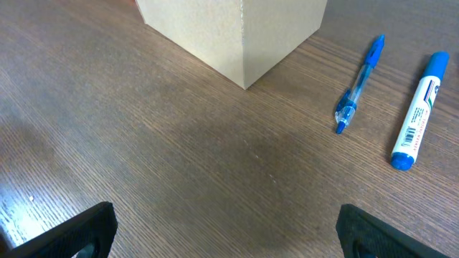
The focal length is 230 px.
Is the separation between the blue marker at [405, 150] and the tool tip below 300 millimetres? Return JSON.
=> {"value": true}
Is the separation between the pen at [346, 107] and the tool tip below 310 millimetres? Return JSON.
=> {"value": true}
